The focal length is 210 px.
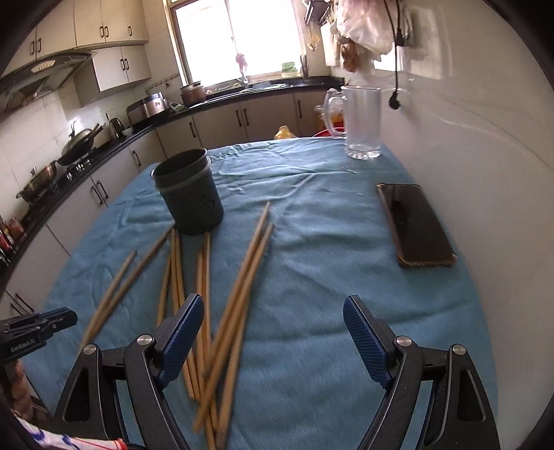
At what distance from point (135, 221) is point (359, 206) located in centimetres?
39.7

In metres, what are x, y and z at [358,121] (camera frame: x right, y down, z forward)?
(0.167, -0.232, 0.350)

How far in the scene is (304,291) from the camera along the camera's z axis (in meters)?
0.20

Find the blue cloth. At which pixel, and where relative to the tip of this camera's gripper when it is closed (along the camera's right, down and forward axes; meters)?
(312, 194), offset (0.058, -0.105, 0.189)

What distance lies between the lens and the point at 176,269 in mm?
242

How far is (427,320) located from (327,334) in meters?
0.10

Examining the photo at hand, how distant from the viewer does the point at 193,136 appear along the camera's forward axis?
55.45 inches

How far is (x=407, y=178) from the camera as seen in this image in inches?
12.51

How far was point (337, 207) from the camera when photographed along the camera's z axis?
0.939ft

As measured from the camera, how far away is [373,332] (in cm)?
7.7

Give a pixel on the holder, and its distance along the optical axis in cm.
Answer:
[189, 194], 24.8 cm

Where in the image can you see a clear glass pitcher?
(362, 121)

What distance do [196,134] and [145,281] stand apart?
149.3cm

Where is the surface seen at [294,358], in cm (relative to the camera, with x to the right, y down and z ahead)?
(1.7, 9.9, 15.7)

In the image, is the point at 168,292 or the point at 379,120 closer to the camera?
the point at 168,292

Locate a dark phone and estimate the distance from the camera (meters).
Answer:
(414, 225), 0.228 meters

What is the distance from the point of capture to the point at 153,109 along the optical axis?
4.113ft

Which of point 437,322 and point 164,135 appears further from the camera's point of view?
point 164,135

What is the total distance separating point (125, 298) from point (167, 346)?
223mm

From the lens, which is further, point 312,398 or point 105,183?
point 105,183

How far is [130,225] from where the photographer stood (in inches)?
13.75
